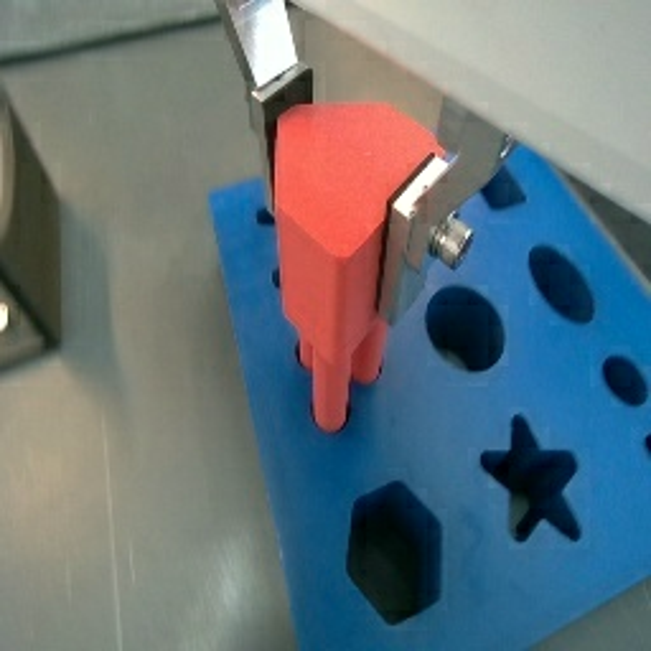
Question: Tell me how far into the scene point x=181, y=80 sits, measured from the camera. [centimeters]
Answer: 39.8 cm

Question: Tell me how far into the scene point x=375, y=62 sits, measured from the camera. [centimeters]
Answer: 41.8 cm

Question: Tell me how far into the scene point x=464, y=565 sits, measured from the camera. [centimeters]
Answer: 16.4 cm

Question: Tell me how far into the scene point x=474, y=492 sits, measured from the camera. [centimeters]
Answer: 17.7 cm

